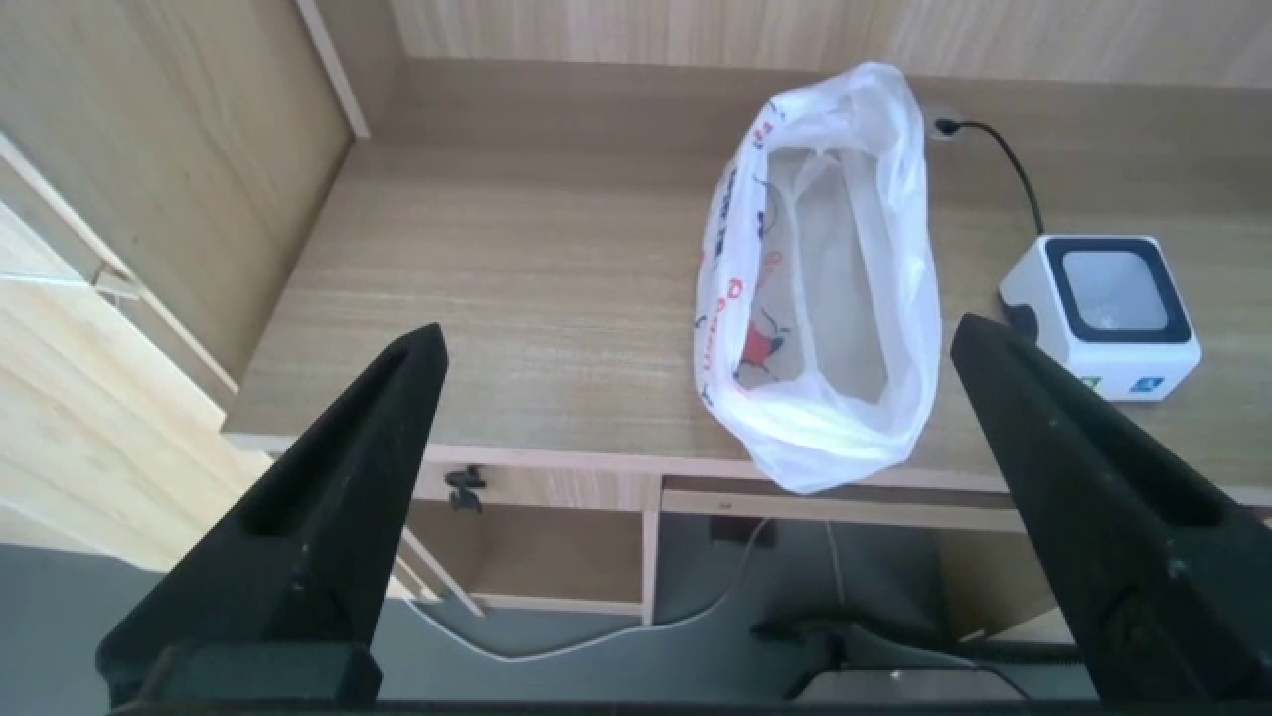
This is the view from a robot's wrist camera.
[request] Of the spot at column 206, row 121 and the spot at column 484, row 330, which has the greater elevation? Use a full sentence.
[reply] Of the spot at column 206, row 121 and the spot at column 484, row 330, the spot at column 206, row 121 is higher.
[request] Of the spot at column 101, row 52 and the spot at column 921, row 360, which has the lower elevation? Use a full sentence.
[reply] The one that's lower is the spot at column 921, row 360.
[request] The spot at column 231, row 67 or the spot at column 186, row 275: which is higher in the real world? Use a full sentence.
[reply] The one that's higher is the spot at column 231, row 67.
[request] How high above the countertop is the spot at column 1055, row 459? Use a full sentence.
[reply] Measured up from the countertop, the spot at column 1055, row 459 is at 12.9 inches.
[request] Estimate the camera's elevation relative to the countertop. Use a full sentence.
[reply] The camera is 16.4 inches above the countertop.
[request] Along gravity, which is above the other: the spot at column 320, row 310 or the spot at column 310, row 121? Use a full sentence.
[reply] Of the spot at column 320, row 310 and the spot at column 310, row 121, the spot at column 310, row 121 is higher.
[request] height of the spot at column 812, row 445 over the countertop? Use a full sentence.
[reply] Measured up from the countertop, the spot at column 812, row 445 is at 2.7 inches.
